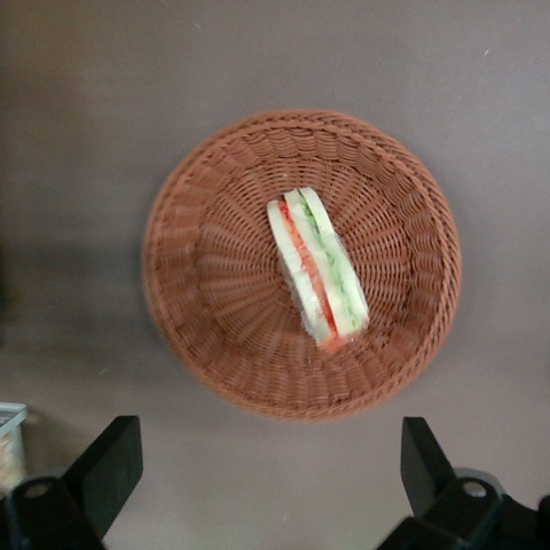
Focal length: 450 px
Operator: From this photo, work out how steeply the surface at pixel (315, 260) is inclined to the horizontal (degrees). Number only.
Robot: 44
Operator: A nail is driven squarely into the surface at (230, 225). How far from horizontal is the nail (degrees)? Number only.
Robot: 80
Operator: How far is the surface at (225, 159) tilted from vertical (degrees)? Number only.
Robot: 30
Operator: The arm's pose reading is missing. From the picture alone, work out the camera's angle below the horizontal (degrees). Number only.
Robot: 74
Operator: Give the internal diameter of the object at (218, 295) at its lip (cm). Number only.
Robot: 27.6
